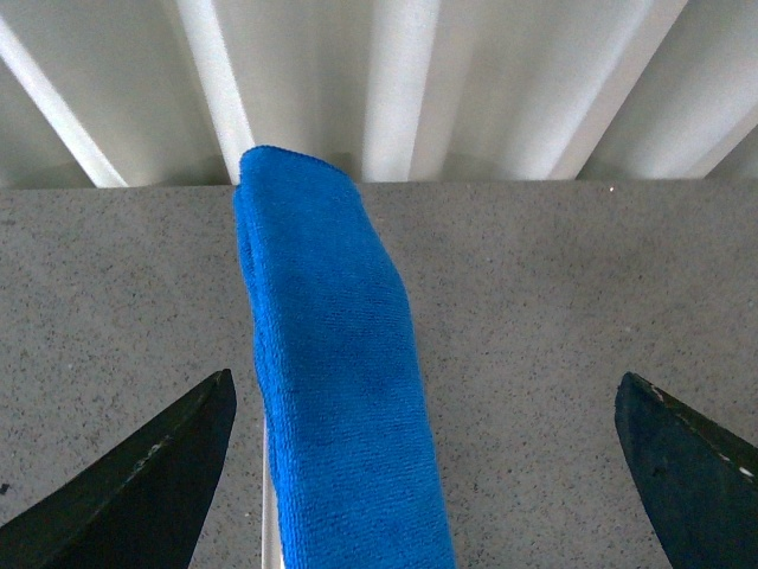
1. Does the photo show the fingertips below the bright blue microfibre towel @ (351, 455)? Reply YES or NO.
NO
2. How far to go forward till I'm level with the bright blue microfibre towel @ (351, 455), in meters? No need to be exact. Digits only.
0.08
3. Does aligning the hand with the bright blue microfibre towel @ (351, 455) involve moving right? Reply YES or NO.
NO
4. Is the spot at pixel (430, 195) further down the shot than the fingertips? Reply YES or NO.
NO
